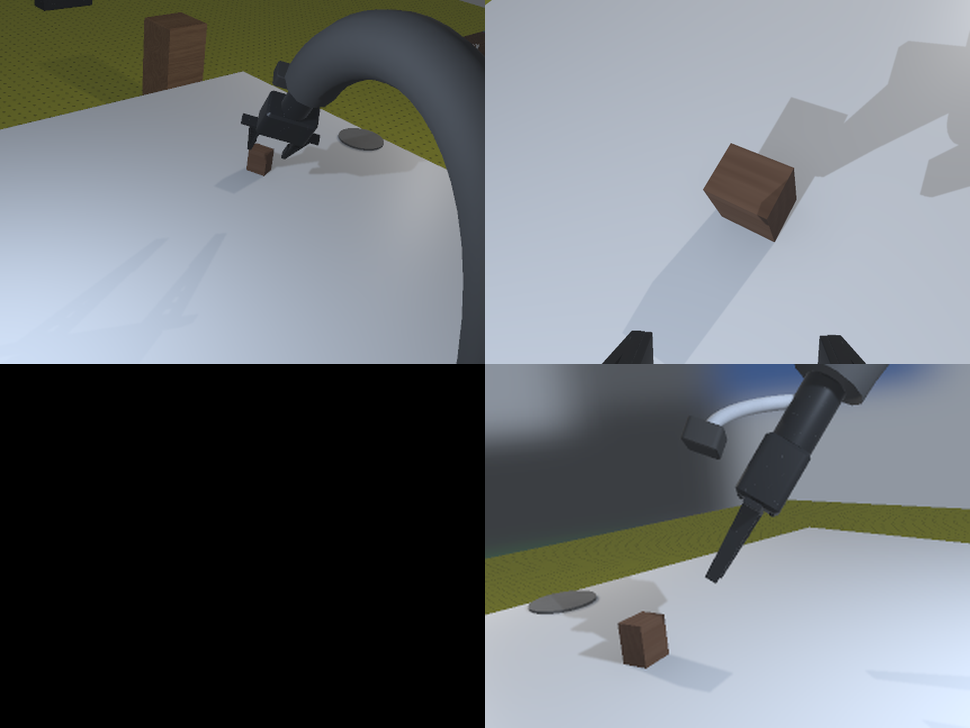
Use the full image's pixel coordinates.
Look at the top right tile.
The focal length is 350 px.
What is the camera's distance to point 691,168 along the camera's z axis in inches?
9.09

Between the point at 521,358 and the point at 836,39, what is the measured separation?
29.0 cm

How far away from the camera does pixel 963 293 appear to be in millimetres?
170

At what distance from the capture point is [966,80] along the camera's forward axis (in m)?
0.215

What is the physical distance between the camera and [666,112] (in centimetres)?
25.5

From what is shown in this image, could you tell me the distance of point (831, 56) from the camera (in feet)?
0.802

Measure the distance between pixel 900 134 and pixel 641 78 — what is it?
193 millimetres

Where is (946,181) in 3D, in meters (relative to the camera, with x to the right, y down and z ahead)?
(0.122, 0.000, 0.193)

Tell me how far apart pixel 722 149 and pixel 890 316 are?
13.6 centimetres

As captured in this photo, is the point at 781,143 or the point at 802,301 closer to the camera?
the point at 802,301

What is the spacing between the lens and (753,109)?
0.240m

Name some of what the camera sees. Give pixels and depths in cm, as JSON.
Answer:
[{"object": "block", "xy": [752, 191], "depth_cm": 16.8}]

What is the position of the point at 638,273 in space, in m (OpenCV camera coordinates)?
(-0.054, 0.055, 0.209)

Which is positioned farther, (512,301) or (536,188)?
(536,188)

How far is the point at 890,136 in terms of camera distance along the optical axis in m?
0.211

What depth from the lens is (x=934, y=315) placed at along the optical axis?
0.553 ft

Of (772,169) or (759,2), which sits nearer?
(772,169)

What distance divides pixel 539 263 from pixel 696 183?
115mm
